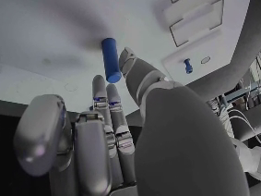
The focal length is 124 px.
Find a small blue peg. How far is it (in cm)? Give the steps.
Pixel: (111, 59)
Opposite edges: (107, 38), (114, 82)
Apparent size = √((114 - 107)² + (82 - 38)²) = 45 px
Real size ≈ 4.3 cm
Distance = focal length × real size / apparent size = 124 × 4.3 / 45 = 11.8 cm
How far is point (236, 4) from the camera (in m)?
0.124
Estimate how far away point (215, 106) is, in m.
1.526
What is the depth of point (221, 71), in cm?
34.8
